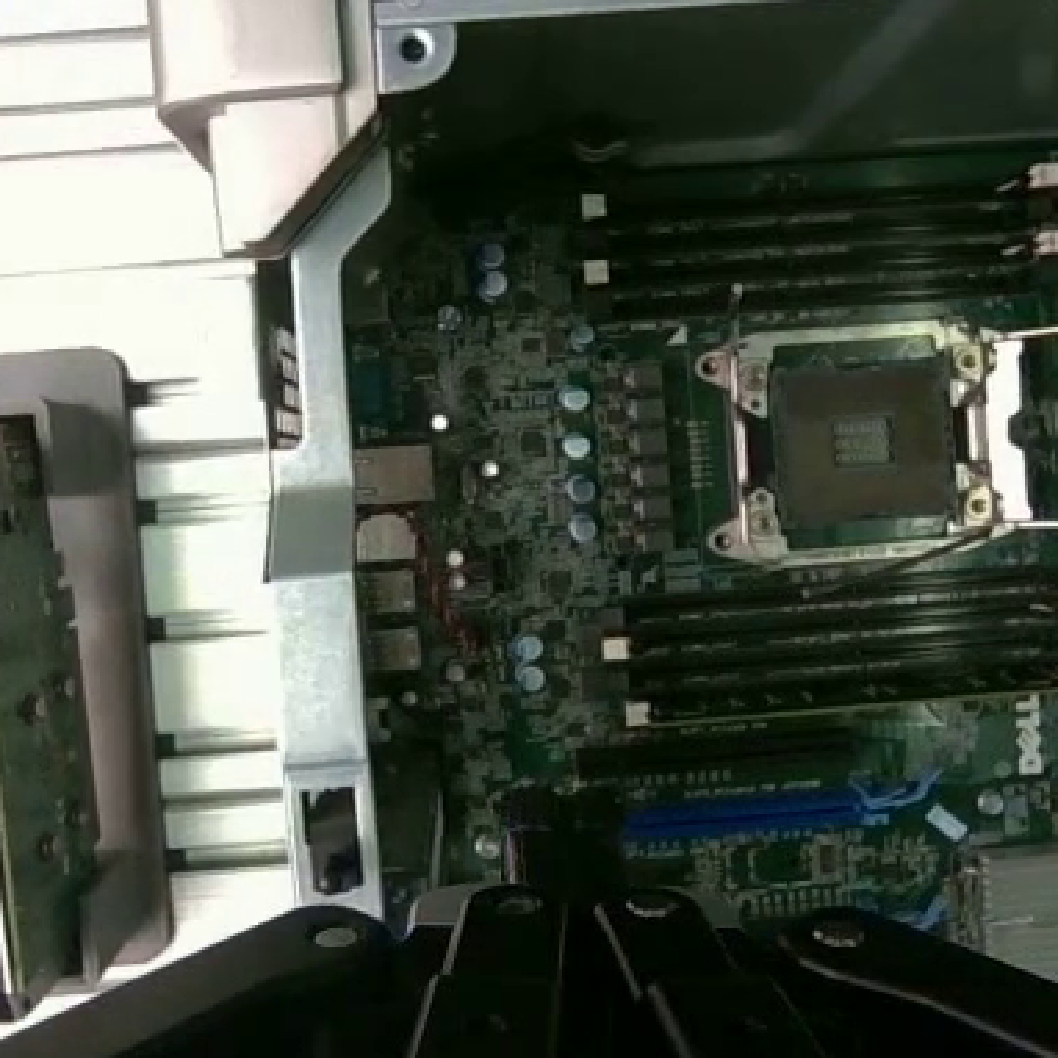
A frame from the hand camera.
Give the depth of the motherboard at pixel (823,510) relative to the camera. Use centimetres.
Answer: 34.8 cm.
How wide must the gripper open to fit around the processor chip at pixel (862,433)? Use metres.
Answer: 0.057 m.
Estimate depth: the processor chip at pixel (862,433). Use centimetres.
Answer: 34.8 cm.
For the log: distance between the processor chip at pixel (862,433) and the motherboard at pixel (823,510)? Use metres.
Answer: 0.028 m.
